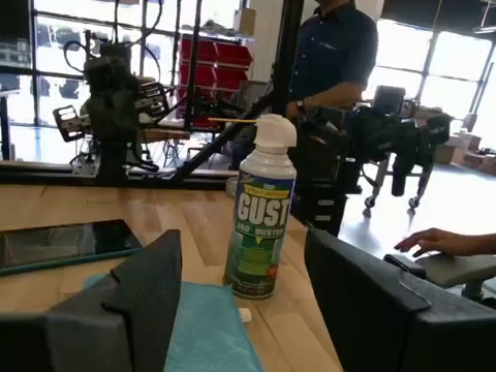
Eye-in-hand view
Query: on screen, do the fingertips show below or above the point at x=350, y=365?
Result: above
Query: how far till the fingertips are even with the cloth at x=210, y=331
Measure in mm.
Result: 168
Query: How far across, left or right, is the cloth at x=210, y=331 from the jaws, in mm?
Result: left: 18
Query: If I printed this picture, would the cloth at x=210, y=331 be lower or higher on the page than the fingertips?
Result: lower
